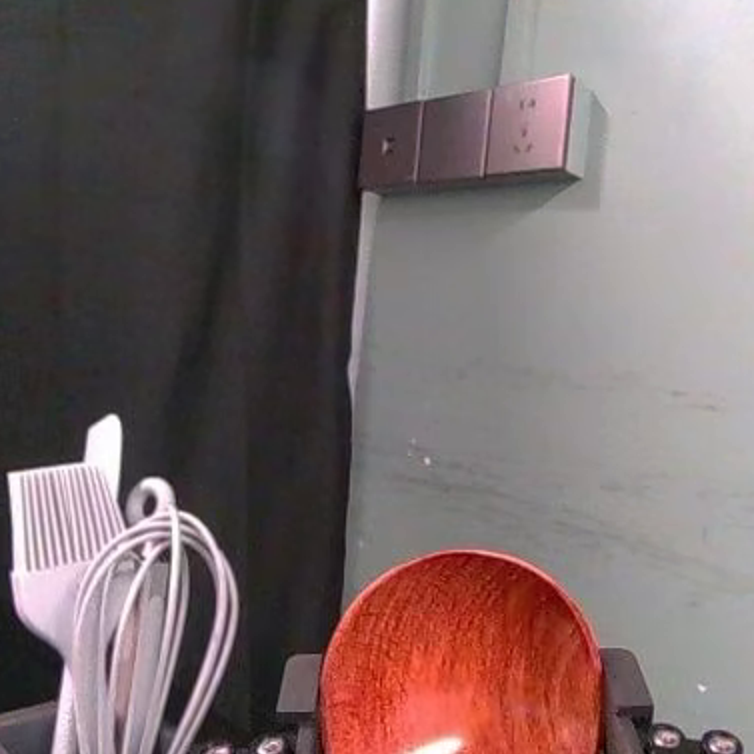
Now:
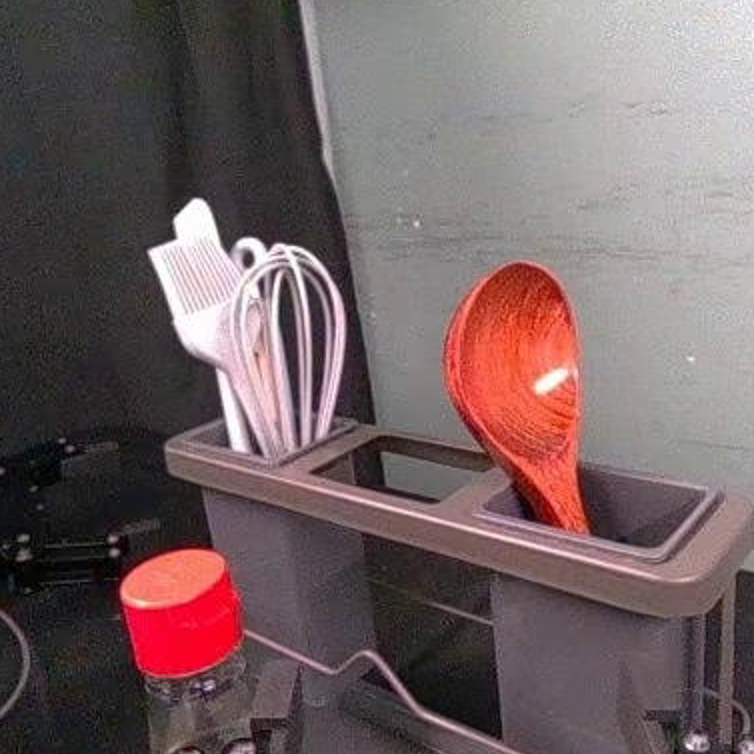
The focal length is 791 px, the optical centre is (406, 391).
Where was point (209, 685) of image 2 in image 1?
out of view
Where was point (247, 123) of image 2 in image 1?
[276, 320]
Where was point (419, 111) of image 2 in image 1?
[452, 347]
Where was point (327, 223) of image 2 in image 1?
[333, 438]
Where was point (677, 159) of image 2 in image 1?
[716, 459]
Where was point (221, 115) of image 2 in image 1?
[252, 307]
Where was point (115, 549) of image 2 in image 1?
out of view
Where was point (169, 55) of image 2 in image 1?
[215, 240]
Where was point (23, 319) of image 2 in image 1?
out of view
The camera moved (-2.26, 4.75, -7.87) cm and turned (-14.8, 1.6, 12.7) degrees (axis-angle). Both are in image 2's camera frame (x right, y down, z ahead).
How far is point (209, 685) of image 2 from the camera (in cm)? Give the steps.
Same point in image 1: out of view, so can't triangulate
Depth ~ 21.3 cm
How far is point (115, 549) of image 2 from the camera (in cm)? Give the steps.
Same point in image 1: out of view, so can't triangulate
Depth ~ 40.2 cm
